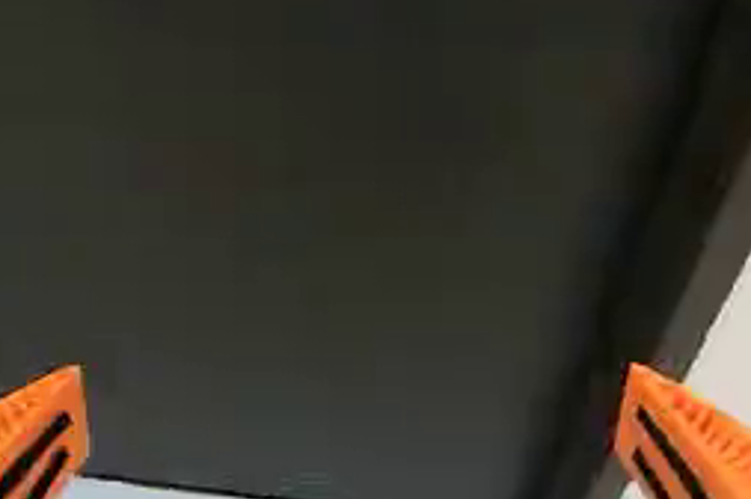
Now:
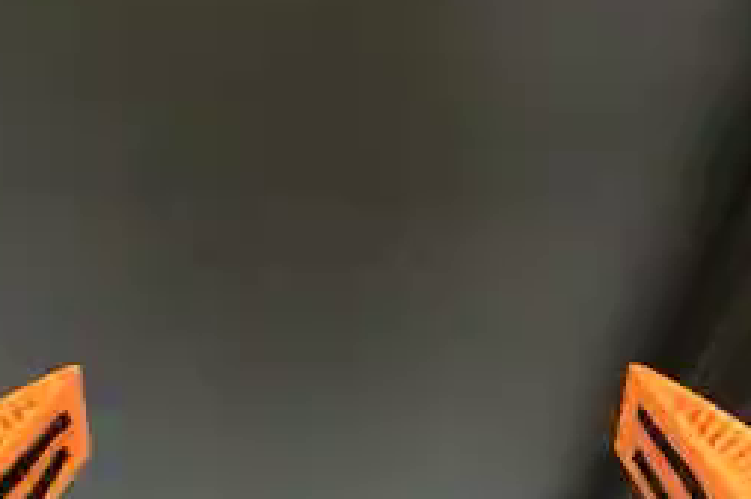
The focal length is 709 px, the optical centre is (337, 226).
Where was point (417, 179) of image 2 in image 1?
[445, 34]
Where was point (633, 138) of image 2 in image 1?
[611, 6]
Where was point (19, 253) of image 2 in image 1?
[146, 82]
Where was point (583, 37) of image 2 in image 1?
out of view
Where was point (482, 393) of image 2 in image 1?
[491, 237]
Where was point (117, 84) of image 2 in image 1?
out of view
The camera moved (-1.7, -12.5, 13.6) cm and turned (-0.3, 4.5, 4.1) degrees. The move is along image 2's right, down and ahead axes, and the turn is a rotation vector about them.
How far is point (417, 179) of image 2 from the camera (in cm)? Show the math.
Same point in image 1: (445, 34)
Lens distortion: small
Without the rotation = (445, 34) rotated by (0.3, -4.5, -4.1) degrees = (375, 26)
Disparity in y = 26 - 179 = -153 px
Pixels from centre = 26 - 226 = -200 px
Depth = (focal length * move down - pixels from centre * move ahead) / disparity = (709 * (-12.5) - (-200) * 13.6) / (-153) = (-8862.5 - (-2720)) / (-153) = -6142.5 / (-153) = 40.1 cm
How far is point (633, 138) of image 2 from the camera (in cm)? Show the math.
Same point in image 1: (611, 6)
Lens distortion: small
Without the rotation = (611, 6) rotated by (0.3, -4.5, -4.1) degrees = (533, -9)
Disparity in y = -9 - 138 = -147 px
Pixels from centre = -9 - 226 = -235 px
Depth = (focal length * move down - pixels from centre * move ahead) / disparity = (709 * (-12.5) - (-235) * 13.6) / (-147) = (-8862.5 - (-3196)) / (-147) = -5666.5 / (-147) = 38.5 cm
